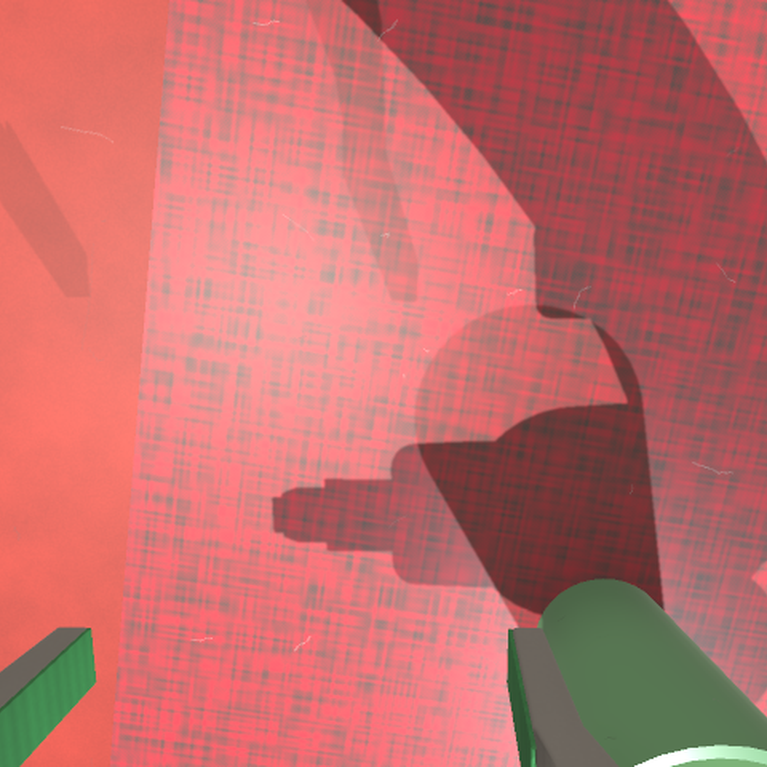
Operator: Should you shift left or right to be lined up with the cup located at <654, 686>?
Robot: right
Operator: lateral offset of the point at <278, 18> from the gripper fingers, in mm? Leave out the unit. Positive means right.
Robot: -19
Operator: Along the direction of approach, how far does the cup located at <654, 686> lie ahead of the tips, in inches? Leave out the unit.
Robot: 0.5
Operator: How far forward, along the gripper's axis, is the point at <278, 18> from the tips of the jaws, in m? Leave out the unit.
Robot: 0.073
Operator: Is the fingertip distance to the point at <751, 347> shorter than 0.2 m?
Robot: yes
